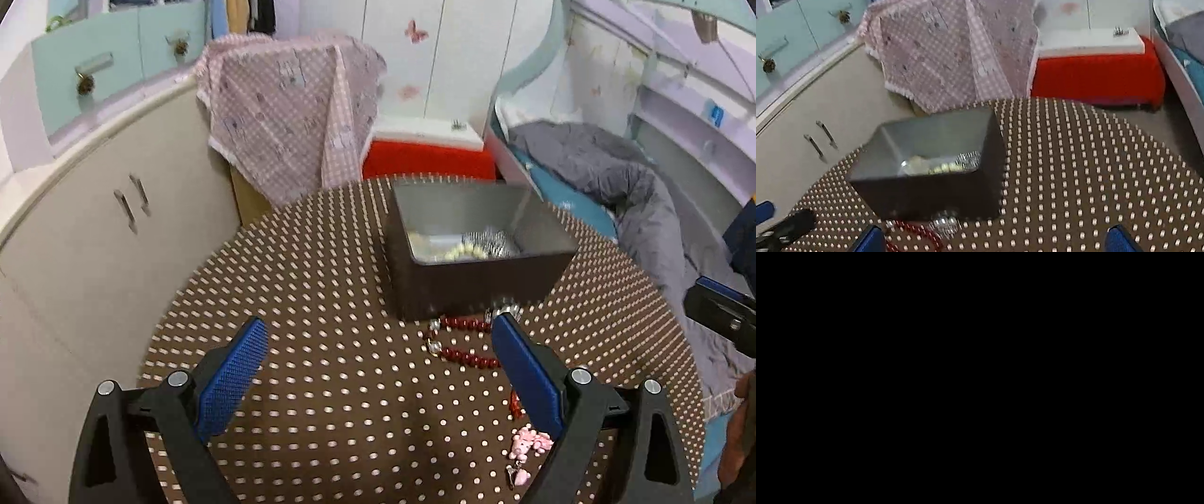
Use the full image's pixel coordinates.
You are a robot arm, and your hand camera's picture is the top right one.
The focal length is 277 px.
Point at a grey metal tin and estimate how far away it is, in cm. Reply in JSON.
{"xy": [933, 181], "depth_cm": 22.5}
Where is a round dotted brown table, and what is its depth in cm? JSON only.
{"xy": [1085, 181], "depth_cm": 25.6}
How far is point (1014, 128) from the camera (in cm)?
34.4
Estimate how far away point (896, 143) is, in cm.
32.2
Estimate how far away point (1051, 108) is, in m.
0.354
